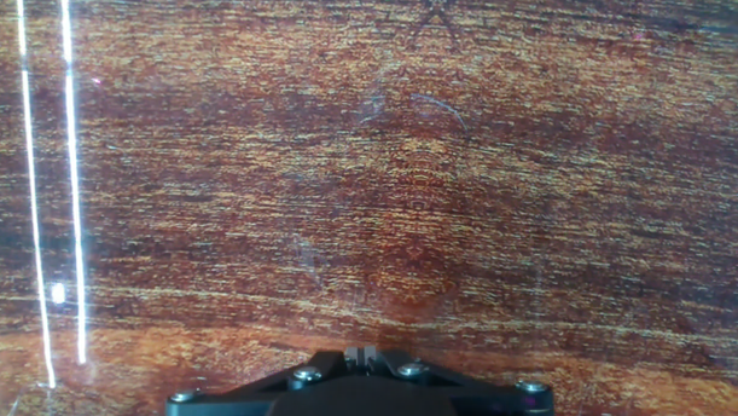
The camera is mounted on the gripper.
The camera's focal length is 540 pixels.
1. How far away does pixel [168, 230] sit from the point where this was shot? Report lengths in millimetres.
Roughly 269 mm.
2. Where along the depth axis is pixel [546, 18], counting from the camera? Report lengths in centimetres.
Roughly 24.0 cm.
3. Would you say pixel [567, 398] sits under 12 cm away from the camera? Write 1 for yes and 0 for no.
0
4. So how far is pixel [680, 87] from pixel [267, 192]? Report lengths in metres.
Roughly 0.194 m.
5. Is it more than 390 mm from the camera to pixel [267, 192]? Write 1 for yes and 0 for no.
0
